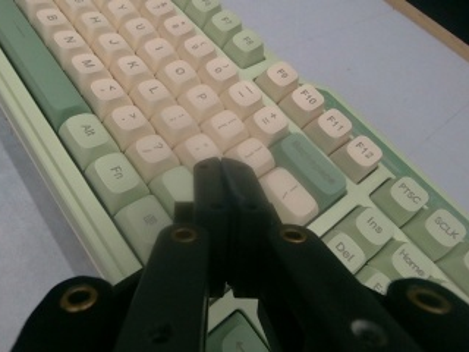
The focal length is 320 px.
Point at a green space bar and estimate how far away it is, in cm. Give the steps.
Position in the image: (56, 94)
Edge pixels: (14, 67), (45, 47)
Span in the image = √((45 - 14)² + (67 - 47)²) = 37 px
Actual span ≈ 1.7 cm
Distance from the camera = focal length × actual span / span in the image = 320 × 1.7 / 37 = 14.7 cm
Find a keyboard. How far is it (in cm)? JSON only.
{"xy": [141, 87], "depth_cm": 15.0}
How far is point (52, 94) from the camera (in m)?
0.139
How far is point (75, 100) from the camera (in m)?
0.140
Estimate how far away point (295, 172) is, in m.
0.141
